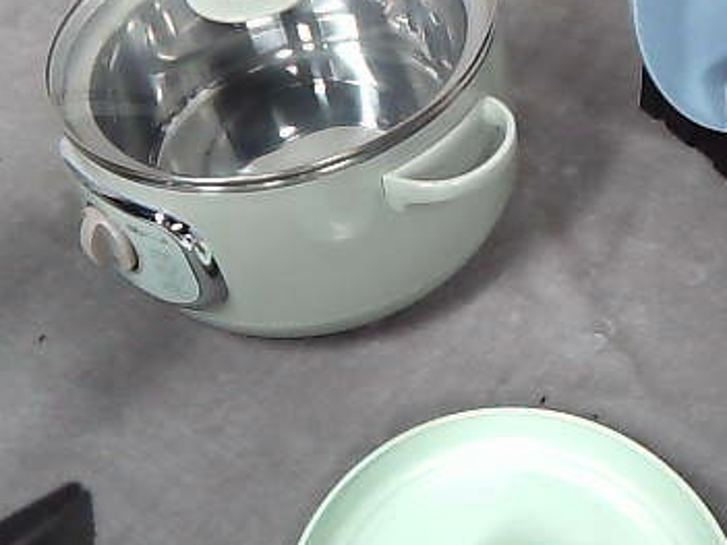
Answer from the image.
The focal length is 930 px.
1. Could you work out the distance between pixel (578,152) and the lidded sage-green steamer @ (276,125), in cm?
They're about 19.1 cm apart.
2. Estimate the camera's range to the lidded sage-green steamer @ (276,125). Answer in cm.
Approximately 58.7 cm.
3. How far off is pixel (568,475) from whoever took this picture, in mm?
Around 443 mm.
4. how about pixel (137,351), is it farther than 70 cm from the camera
No
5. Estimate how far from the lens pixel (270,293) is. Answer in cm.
The depth is 47.3 cm.
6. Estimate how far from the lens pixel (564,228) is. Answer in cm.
Estimated at 55.2 cm.
